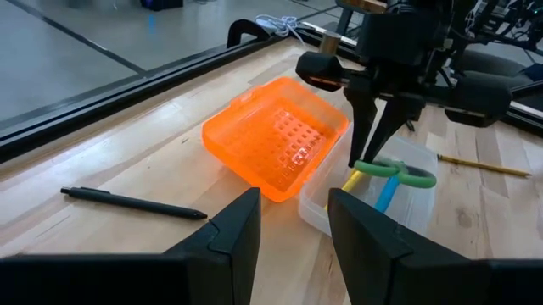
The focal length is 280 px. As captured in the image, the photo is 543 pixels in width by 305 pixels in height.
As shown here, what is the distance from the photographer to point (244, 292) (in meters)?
0.077

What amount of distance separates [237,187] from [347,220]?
25.0 cm

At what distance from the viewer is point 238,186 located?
1.068 feet

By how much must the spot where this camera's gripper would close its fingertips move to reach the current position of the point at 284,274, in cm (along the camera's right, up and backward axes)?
(0.0, -9.3, -14.7)

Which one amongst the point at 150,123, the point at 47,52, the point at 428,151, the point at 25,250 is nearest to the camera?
the point at 25,250

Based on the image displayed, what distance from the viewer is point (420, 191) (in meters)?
0.376

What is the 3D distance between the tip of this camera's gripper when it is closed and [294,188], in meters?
0.215

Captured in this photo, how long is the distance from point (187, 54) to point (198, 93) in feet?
8.083

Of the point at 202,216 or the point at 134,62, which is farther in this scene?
the point at 134,62

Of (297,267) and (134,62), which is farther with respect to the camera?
(134,62)

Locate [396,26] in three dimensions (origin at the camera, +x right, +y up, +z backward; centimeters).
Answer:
(9.0, 9.4, -20.0)

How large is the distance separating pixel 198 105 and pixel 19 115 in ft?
5.860

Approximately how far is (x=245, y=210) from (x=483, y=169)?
0.522 meters

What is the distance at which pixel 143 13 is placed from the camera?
321.0 cm

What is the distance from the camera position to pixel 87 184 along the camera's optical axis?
287 millimetres

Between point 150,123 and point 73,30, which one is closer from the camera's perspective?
point 150,123

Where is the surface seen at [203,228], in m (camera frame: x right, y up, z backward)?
(-0.019, -0.019, -0.073)

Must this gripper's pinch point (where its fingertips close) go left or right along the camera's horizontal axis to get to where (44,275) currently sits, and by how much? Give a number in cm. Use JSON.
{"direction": "left", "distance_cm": 4.0}

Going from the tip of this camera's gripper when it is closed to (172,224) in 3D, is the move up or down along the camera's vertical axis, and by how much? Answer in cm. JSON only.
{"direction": "down", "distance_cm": 5.0}

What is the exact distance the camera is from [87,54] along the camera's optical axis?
2.237m

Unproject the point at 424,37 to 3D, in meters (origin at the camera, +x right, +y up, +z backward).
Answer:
(0.108, 0.084, -0.194)

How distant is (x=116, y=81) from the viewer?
203.2 centimetres

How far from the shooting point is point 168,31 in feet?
9.647

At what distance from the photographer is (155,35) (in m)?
2.821

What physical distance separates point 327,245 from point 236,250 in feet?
0.805

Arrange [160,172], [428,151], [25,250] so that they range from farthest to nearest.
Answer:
[428,151], [160,172], [25,250]

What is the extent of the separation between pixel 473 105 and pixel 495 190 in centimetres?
28.4
